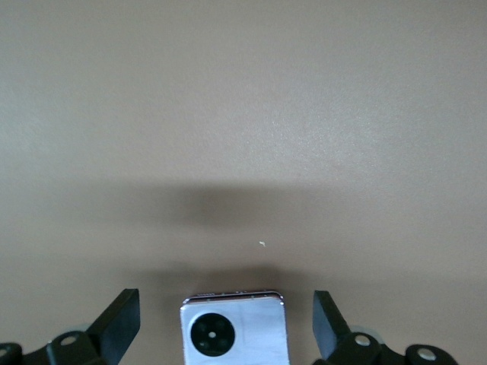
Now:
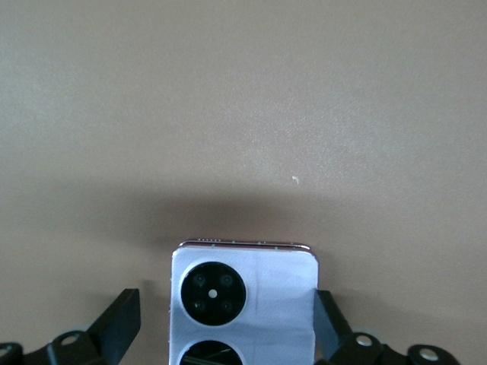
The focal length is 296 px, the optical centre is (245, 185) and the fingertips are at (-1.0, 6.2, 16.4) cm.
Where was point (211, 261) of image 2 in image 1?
[208, 312]
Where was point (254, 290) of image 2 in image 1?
[241, 329]
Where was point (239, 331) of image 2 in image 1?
[233, 357]
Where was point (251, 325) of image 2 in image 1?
[242, 353]
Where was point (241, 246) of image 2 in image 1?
[228, 298]
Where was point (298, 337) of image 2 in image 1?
[276, 356]
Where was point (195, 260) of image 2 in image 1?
[197, 313]
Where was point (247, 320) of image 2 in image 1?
[238, 350]
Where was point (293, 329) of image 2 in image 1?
[271, 352]
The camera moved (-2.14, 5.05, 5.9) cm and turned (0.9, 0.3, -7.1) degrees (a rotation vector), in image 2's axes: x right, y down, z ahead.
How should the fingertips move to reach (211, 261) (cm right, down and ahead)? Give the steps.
In image 1: (208, 312)
Lens distortion: small
Without the rotation = (208, 312) rotated by (-0.9, -0.3, 7.1) degrees = (190, 312)
Shift in y = 312 - 261 = 51 px
Pixels from centre = 312 - 185 = 127 px
Depth = (focal length * move down - pixels from centre * move ahead) / shift = (296 * 5.05 - 127 * 5.9) / 51 = (1494.8 - 749.3) / 51 = 745.5 / 51 = 14.6 cm
Right of the camera = (x - centre x) * depth / focal length = (211 - 245) * 14.6 / 296 = -1.7 cm
Down from the camera = (y - centre y) * depth / focal length = (261 - 185) * 14.6 / 296 = 3.7 cm
Offset = (right, down, depth) - fingertips = (-1.7, 3.7, 14.6) - (-1.0, 6.2, 16.4) = (-0.7, -2.5, -1.8) cm
Between the fingers? no
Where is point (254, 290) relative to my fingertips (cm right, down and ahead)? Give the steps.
In image 1: (241, 329)
Lens distortion: small
Without the rotation = (241, 329) rotated by (-0.9, -0.3, 7.1) degrees = (221, 333)
Shift in y = 333 - 290 = 43 px
Pixels from centre = 333 - 185 = 148 px
Depth = (focal length * move down - pixels from centre * move ahead) / shift = (296 * 5.05 - 148 * 5.9) / 43 = (1494.8 - 873.2) / 43 = 621.6 / 43 = 14.5 cm
Right of the camera = (x - centre x) * depth / focal length = (254 - 245) * 14.5 / 296 = 0.4 cm
Down from the camera = (y - centre y) * depth / focal length = (290 - 185) * 14.5 / 296 = 5.1 cm
Offset = (right, down, depth) - fingertips = (0.4, 5.1, 14.5) - (-1.0, 6.2, 16.4) = (1.4, -1.1, -1.9) cm
Between the fingers? maybe
